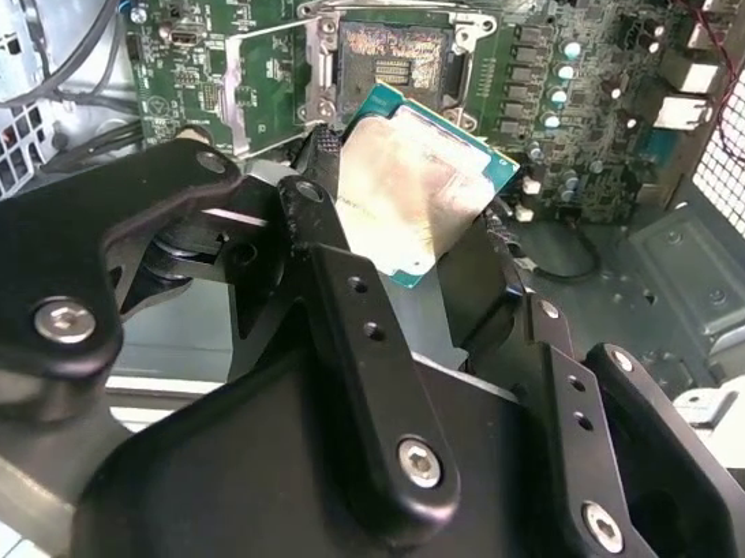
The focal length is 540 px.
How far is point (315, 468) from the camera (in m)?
0.06
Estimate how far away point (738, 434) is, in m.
0.23
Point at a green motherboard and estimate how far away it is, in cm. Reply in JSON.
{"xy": [526, 22], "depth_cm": 27.8}
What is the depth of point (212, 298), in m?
0.28
